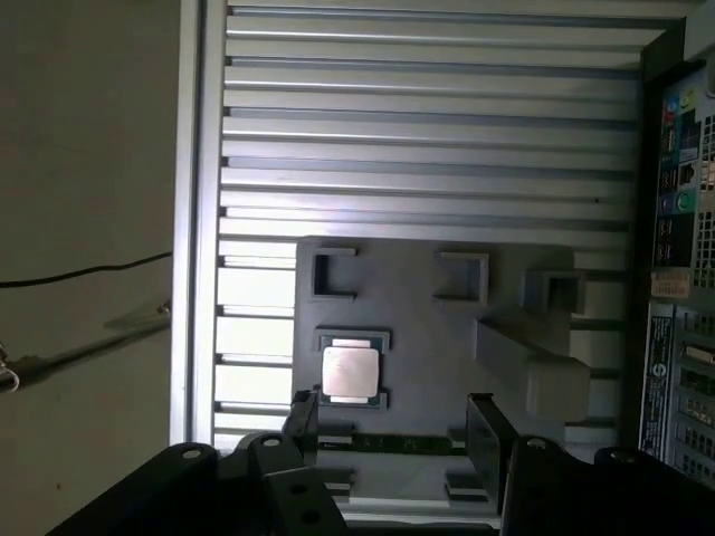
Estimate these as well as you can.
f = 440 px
Between the spot at [131, 195] and the spot at [398, 340], the more distant from the lens is the spot at [131, 195].
Measured in 3D, the distance from the spot at [398, 340] to the spot at [102, 333] is 114.8cm.
The distance from the camera to the spot at [621, 180] is 34.6cm.
The spot at [78, 453] is at a depth of 123.9cm.
The estimated depth of the spot at [615, 37] from the camera is 34.2cm.
The spot at [131, 195] lies at a distance from the spot at [78, 453] of about 74.6cm.
Of the spot at [102, 333] and the spot at [655, 105], the one farther from the camera is the spot at [102, 333].
